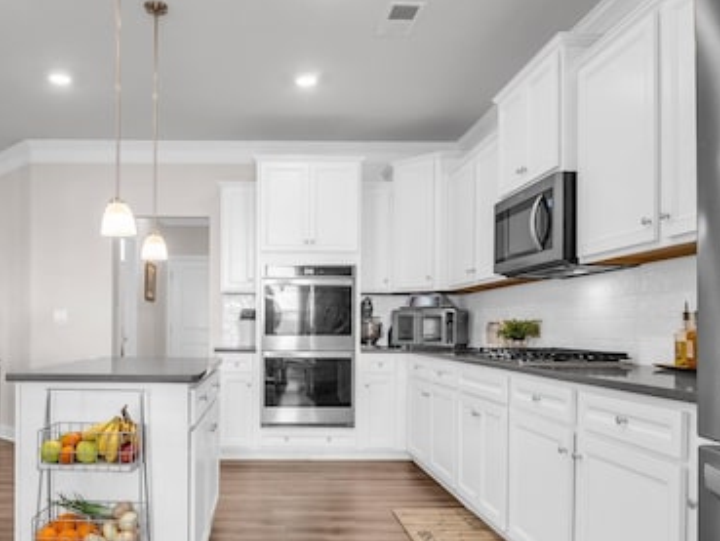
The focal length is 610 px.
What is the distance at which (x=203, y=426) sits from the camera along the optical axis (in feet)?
8.32

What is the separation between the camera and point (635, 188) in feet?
8.90

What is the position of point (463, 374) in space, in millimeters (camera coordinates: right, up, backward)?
(598, -628, -3730)

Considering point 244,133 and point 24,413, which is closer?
point 24,413

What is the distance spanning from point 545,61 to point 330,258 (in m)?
2.24

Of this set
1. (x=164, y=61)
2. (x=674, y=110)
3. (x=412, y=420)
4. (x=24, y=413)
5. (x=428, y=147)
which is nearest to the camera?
(x=24, y=413)

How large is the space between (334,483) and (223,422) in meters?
1.15

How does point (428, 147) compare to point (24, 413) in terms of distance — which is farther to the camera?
point (428, 147)

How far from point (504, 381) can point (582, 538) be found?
919mm

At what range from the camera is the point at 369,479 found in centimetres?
435

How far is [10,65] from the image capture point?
3.97m

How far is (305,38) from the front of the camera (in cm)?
384

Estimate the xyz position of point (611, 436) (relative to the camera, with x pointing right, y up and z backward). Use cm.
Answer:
(82, -56, -213)

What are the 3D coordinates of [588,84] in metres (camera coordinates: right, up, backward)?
(1.01, 0.82, -3.07)

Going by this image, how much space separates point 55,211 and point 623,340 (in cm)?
483

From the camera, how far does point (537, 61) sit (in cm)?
347

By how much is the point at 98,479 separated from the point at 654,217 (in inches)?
91.7

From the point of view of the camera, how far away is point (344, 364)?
194 inches

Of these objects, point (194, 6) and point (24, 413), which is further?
point (194, 6)

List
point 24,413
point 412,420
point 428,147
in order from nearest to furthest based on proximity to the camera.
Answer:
1. point 24,413
2. point 412,420
3. point 428,147

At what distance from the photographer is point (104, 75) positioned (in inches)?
166

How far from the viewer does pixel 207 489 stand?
2.66 meters

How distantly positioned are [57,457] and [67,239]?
420 centimetres
